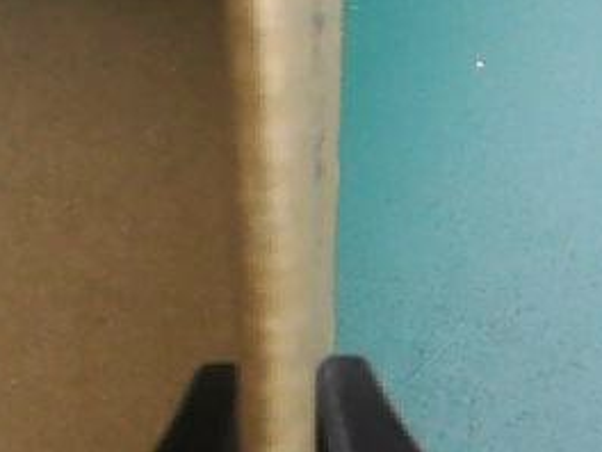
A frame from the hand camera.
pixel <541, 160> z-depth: 21.7 in.
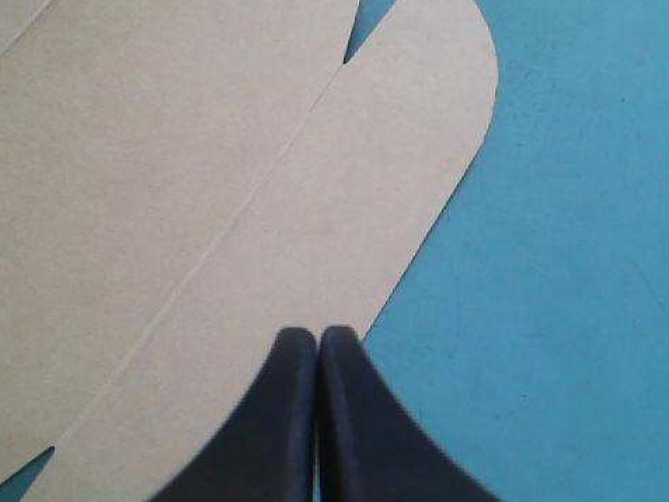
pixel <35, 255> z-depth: 14.7 in.
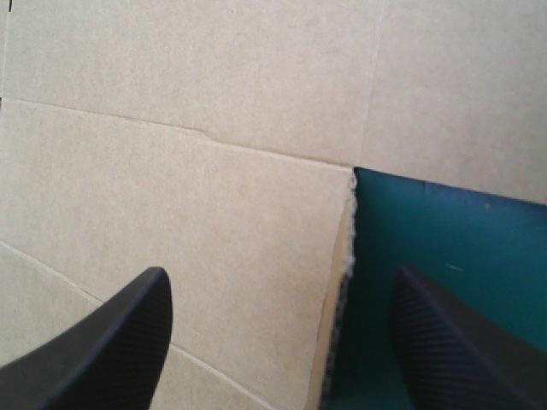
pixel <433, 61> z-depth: 5.8 in.
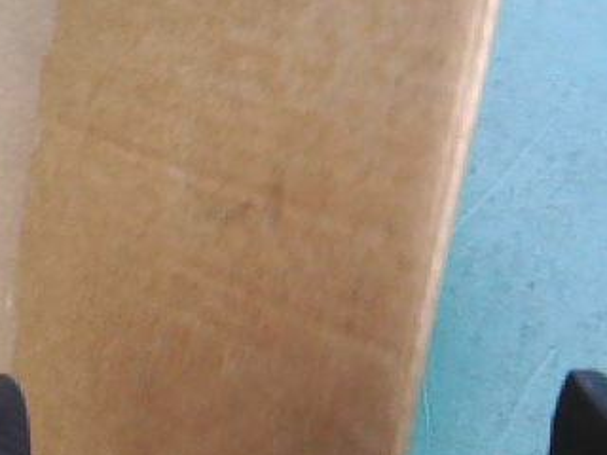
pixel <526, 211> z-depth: 10.0 in.
